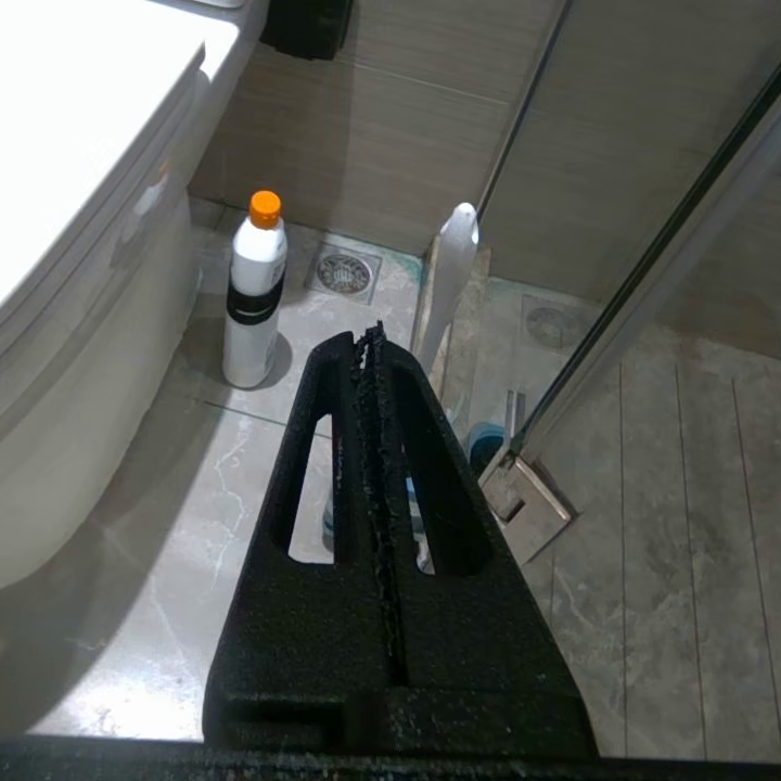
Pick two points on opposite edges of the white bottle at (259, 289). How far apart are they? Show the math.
Physical size: about 5.6 cm
Edge pixels: (229, 286), (281, 292)
Apparent size = sqrt((281 - 229)^2 + (292 - 286)^2) = 52 px
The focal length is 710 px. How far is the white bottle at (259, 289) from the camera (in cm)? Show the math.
Depth = focal length * physical size / apparent size = 710 * 5.6 / 52 = 76.5 cm
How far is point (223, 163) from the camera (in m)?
1.04
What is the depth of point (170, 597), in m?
0.74
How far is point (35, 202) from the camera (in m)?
0.43
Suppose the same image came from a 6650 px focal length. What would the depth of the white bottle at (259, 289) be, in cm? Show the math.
Depth = focal length * physical size / apparent size = 6650 * 5.6 / 52 = 716.2 cm
